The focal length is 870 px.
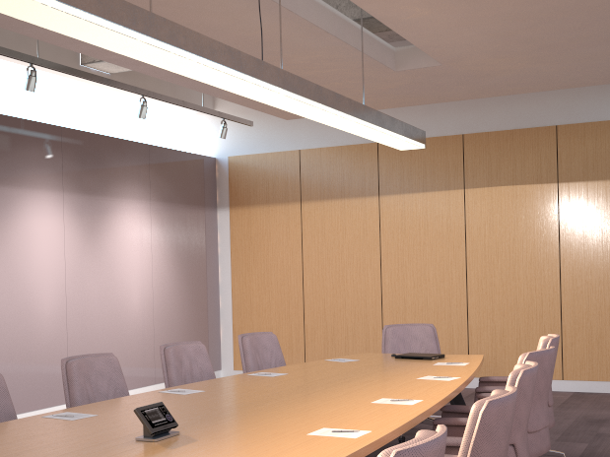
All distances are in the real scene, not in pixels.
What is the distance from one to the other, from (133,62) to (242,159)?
16.6 feet

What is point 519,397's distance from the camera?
13.5ft

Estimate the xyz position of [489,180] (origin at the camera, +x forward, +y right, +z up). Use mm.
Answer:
(10385, 2174, 560)

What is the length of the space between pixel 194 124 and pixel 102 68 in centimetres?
256

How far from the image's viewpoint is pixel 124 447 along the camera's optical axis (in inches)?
137

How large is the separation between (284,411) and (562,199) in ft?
21.6

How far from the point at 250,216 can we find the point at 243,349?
4.97m

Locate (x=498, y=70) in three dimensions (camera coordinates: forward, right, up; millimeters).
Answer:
(7453, 1623, 1325)

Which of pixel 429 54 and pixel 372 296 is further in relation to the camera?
pixel 372 296

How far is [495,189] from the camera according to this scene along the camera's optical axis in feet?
34.0

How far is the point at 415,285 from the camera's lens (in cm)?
1073

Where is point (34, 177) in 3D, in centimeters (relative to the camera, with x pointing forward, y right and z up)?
(882, -272, 51)

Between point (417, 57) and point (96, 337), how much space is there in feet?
15.4

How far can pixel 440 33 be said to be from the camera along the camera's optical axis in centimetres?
626

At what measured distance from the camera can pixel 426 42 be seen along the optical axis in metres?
6.49

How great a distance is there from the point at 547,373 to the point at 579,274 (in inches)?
199

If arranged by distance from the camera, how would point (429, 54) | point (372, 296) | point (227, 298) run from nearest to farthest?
point (429, 54)
point (372, 296)
point (227, 298)

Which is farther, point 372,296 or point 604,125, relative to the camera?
point 372,296

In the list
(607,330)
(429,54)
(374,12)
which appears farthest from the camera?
(607,330)

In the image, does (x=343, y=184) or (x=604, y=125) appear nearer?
(x=604, y=125)

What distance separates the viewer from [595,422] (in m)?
7.94

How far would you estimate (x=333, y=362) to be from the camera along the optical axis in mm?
6551

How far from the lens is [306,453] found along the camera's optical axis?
328 cm
